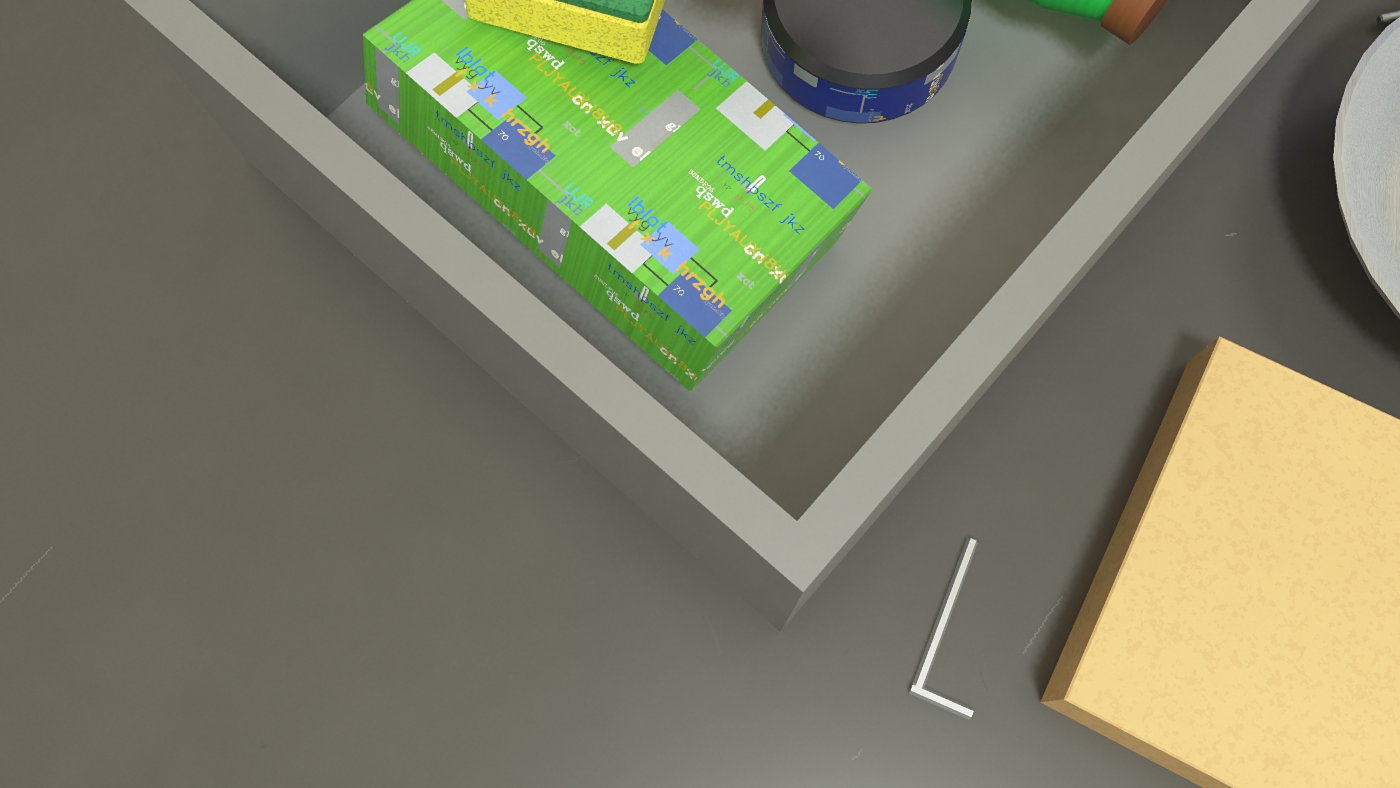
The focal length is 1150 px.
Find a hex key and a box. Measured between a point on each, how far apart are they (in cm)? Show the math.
Hex key: at (938, 637), depth: about 42.7 cm
Box: at (621, 170), depth: about 41.4 cm
Gap in the image plane: about 20.6 cm
Depth gap = 42.7 - 41.4 = 1.3 cm
Distance = sqrt(gap in the image plane^2 + depth gap^2) = sqrt(20.6^2 + 1.3^2) = 20.6 cm
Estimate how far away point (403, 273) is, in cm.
40.7
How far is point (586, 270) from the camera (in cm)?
42.0
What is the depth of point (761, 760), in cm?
41.9
